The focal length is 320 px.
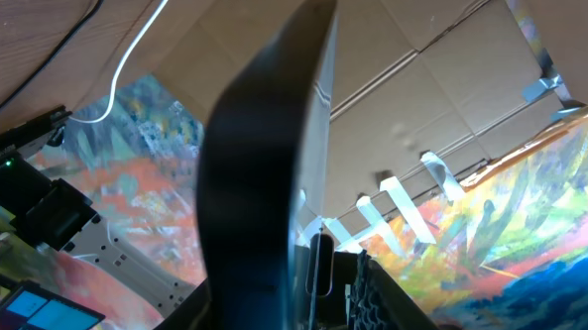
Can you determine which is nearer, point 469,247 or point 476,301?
point 469,247

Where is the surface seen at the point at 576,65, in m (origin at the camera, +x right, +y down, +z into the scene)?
(0.621, -0.218, 0.711)

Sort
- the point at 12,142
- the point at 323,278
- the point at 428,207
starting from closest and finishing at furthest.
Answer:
the point at 323,278 → the point at 12,142 → the point at 428,207

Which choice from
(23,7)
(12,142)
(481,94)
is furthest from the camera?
(481,94)

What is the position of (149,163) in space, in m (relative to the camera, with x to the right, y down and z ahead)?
(-0.502, -0.007, 1.105)

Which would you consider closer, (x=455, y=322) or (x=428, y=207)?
(x=428, y=207)

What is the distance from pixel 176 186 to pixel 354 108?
0.681 meters

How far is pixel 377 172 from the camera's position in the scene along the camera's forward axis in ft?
3.413

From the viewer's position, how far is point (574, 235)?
1.153 meters

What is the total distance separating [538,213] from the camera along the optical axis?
1.122 metres

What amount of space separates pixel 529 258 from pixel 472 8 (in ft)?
3.217

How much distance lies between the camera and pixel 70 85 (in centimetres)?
49.5

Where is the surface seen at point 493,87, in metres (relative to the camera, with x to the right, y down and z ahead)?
(0.536, -0.208, 0.868)

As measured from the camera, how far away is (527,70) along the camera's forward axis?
835 mm

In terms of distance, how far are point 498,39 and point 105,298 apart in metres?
1.657

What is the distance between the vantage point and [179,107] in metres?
0.992

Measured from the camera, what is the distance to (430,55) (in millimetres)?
842

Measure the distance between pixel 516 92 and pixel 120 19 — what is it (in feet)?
3.093

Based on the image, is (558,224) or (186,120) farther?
(558,224)

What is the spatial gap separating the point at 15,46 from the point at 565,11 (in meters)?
0.891

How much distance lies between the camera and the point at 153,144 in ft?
3.496

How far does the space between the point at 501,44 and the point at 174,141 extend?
0.975 metres

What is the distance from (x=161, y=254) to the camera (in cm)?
133.9
